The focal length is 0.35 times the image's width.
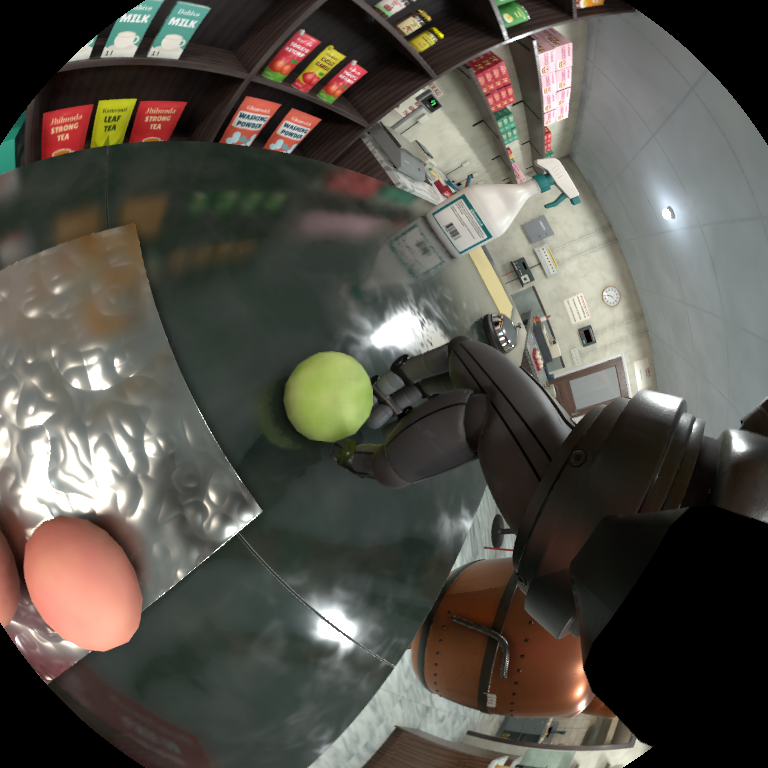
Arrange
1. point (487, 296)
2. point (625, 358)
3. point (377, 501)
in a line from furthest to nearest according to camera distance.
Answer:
point (625, 358) → point (487, 296) → point (377, 501)

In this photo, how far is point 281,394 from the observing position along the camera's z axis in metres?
0.142

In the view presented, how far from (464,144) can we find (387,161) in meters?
1.392

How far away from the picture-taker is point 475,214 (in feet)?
1.230

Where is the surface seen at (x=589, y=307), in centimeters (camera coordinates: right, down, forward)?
(291.9, -108.7, 299.7)

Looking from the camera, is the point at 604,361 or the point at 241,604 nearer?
the point at 241,604

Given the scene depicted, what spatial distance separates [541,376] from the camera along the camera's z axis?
7.236ft

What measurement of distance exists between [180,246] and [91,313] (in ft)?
0.214

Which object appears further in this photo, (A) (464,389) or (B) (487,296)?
(B) (487,296)

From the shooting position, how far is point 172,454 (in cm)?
8.8

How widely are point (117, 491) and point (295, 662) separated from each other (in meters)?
0.126

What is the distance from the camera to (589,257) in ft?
8.904

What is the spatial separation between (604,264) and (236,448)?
170.49 inches

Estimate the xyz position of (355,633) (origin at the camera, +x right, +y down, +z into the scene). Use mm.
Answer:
(-18, 157, 120)

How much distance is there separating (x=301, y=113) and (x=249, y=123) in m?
0.221

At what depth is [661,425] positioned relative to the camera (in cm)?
3.0

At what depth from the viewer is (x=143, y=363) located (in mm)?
86

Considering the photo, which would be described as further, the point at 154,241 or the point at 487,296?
the point at 487,296

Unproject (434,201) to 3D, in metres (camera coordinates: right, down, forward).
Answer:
(0.303, -1.094, 1.362)

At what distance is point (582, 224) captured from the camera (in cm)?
256.6

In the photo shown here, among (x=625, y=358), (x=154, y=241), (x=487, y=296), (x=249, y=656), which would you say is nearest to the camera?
(x=249, y=656)

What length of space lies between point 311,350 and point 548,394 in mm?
136

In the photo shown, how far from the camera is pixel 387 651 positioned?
128 millimetres
